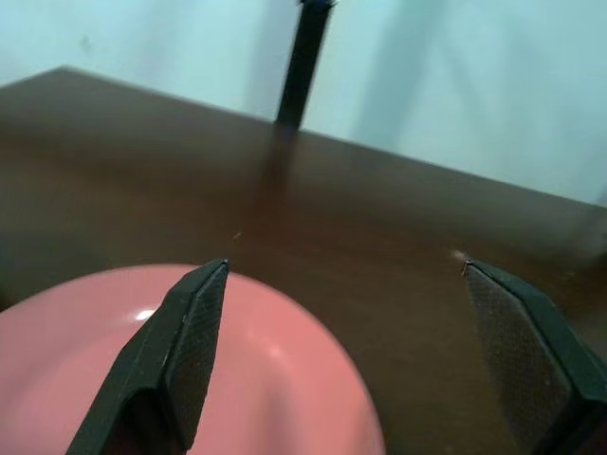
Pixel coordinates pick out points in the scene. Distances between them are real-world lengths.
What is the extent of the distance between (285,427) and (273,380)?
2.5cm

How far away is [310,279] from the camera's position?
11.07 inches

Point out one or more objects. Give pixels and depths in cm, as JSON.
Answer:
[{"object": "plate", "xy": [261, 384], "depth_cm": 19.5}]

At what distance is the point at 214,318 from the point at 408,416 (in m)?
0.16

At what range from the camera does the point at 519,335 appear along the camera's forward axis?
0.262ft

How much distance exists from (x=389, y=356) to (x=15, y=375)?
19.3 centimetres

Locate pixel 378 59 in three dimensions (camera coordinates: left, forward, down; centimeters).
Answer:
(-14.6, 77.3, -32.8)

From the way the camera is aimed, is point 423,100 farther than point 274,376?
Yes

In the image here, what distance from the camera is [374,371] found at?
224mm

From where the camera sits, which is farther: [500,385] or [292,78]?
[292,78]

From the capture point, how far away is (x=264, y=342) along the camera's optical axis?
8.35 inches

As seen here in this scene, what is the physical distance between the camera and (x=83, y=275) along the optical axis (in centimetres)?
23.1

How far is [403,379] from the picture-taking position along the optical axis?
223 mm

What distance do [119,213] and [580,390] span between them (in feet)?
0.97

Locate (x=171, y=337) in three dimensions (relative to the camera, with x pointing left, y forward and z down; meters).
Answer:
(0.025, 0.072, 0.022)

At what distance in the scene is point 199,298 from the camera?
0.273 feet

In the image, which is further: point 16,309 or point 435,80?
point 435,80

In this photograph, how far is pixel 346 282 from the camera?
288 millimetres
